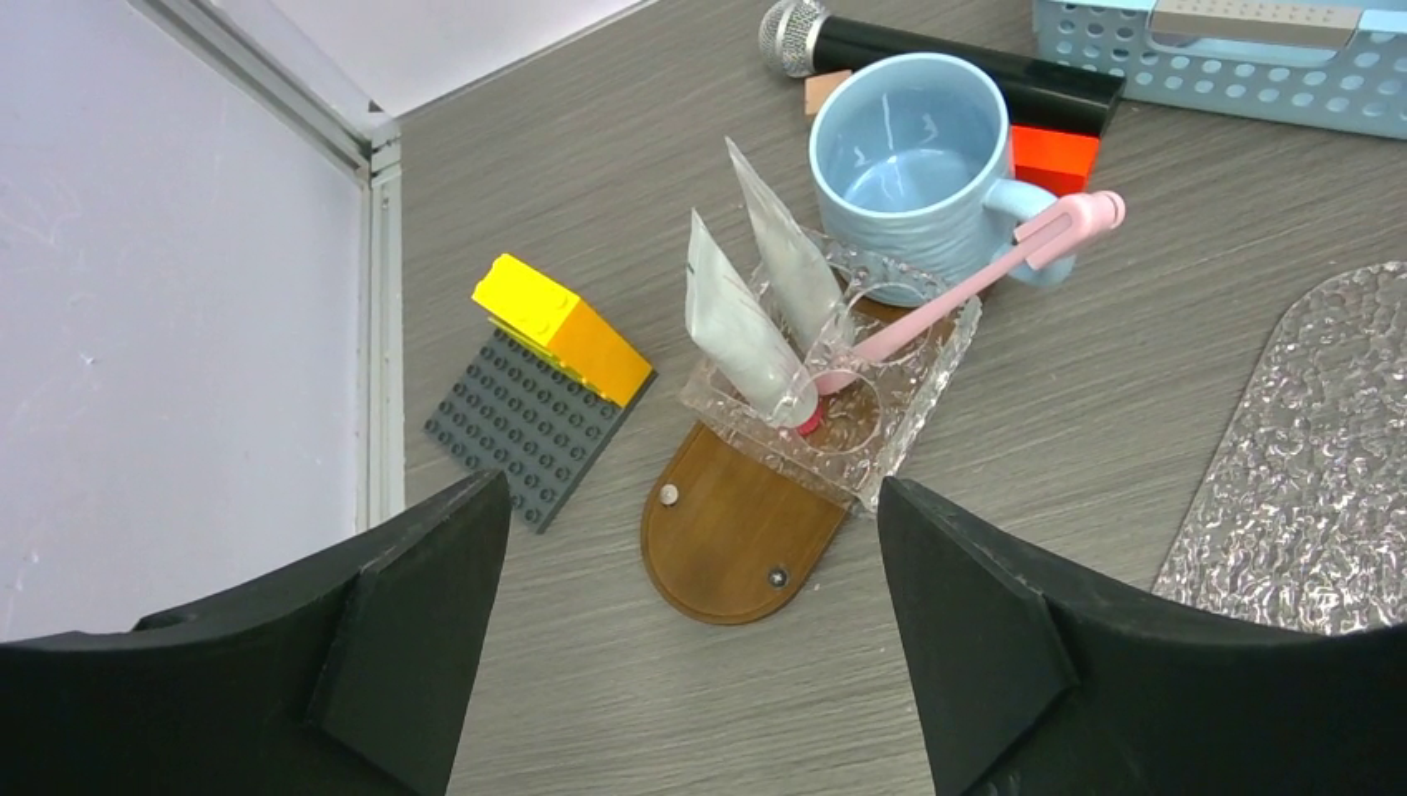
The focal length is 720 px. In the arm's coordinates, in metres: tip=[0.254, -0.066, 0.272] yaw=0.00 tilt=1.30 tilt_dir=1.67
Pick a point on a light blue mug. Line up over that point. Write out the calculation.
Light blue mug: pixel (939, 169)
Going straight down, the gripper lands at: (858, 620)
Gap right in the picture ≈ 0.073 m
Gap up in the picture ≈ 0.238 m
Picture right, in the arm's axes = (cos(yaw), sin(yaw)) = (cos(0.00), sin(0.00)) = (1.000, 0.000)
Picture up, in the arm's axes = (-sin(yaw), cos(yaw)) = (0.000, 1.000)
Move = gap right × picture right + gap up × picture up = 0.073 × (1.000, 0.000) + 0.238 × (0.000, 1.000) = (0.073, 0.238) m
Target = tip + move = (0.254, -0.066) + (0.073, 0.238) = (0.327, 0.172) m
Length of the move = √(0.073² + 0.238²) = 0.249 m
Lined up before moving (within 0.02 m)? 0.249 ≥ 0.02, so no
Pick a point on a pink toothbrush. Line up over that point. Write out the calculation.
Pink toothbrush: pixel (1082, 216)
Going straight down, the gripper lands at: (858, 620)
Gap right in the picture ≈ 0.103 m
Gap up in the picture ≈ 0.097 m
Picture right, in the arm's axes = (cos(yaw), sin(yaw)) = (cos(0.00), sin(0.00)) = (1.000, 0.000)
Picture up, in the arm's axes = (-sin(yaw), cos(yaw)) = (0.000, 1.000)
Move = gap right × picture right + gap up × picture up = 0.103 × (1.000, 0.000) + 0.097 × (0.000, 1.000) = (0.103, 0.097) m
Target = tip + move = (0.254, -0.066) + (0.103, 0.097) = (0.357, 0.031) m
Length of the move = √(0.103² + 0.097²) = 0.141 m
Lined up before moving (within 0.02 m)? 0.141 ≥ 0.02, so no
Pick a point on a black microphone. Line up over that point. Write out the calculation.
Black microphone: pixel (1062, 98)
Going straight down, the gripper lands at: (858, 620)
Gap right in the picture ≈ 0.144 m
Gap up in the picture ≈ 0.272 m
Picture right, in the arm's axes = (cos(yaw), sin(yaw)) = (cos(0.00), sin(0.00)) = (1.000, 0.000)
Picture up, in the arm's axes = (-sin(yaw), cos(yaw)) = (0.000, 1.000)
Move = gap right × picture right + gap up × picture up = 0.144 × (1.000, 0.000) + 0.272 × (0.000, 1.000) = (0.144, 0.272) m
Target = tip + move = (0.254, -0.066) + (0.144, 0.272) = (0.398, 0.206) m
Length of the move = √(0.144² + 0.272²) = 0.308 m
Lined up before moving (within 0.02 m)? 0.308 ≥ 0.02, so no
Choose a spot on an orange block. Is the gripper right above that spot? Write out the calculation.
Orange block: pixel (1052, 156)
Going straight down, the gripper lands at: (858, 620)
Gap right in the picture ≈ 0.134 m
Gap up in the picture ≈ 0.239 m
Picture right, in the arm's axes = (cos(yaw), sin(yaw)) = (cos(0.00), sin(0.00)) = (1.000, 0.000)
Picture up, in the arm's axes = (-sin(yaw), cos(yaw)) = (0.000, 1.000)
Move = gap right × picture right + gap up × picture up = 0.134 × (1.000, 0.000) + 0.239 × (0.000, 1.000) = (0.134, 0.239) m
Target = tip + move = (0.254, -0.066) + (0.134, 0.239) = (0.388, 0.173) m
Length of the move = √(0.134² + 0.239²) = 0.274 m
Lined up (within 0.02 m)? 0.274 ≥ 0.02, so no
